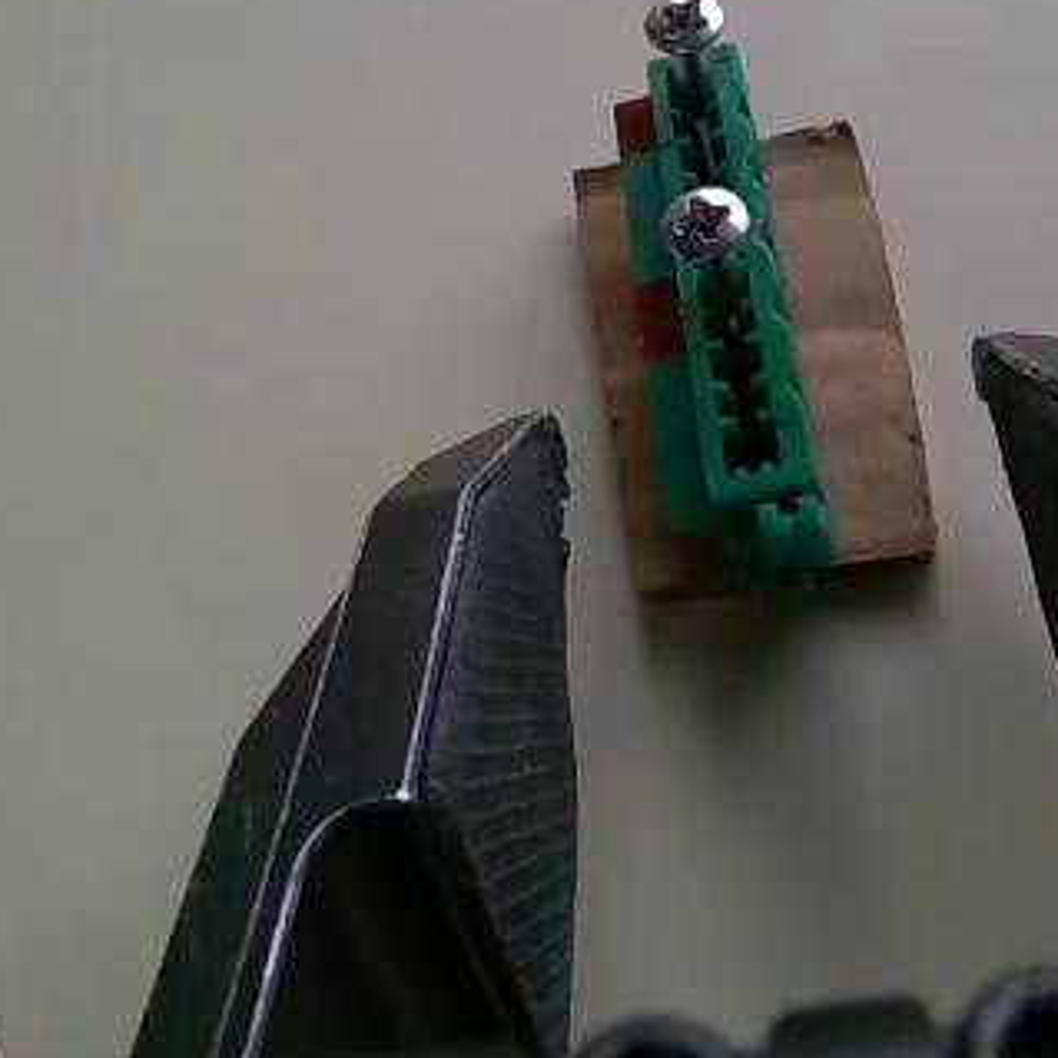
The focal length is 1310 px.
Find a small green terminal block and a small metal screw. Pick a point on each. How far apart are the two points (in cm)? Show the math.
Small green terminal block: pixel (718, 336), depth ≈ 9.8 cm
Small metal screw: pixel (711, 220), depth ≈ 9.9 cm
Offset across the image ≈ 0.9 cm
Depth offset = 9.9 - 9.8 = 0.1 cm
Straight-line distance = √(offset across the image² + depth offset²) = √(0.9² + 0.1²) = 0.9 cm
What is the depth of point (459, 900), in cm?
6.6
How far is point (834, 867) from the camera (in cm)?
9.9
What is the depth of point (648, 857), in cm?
10.2
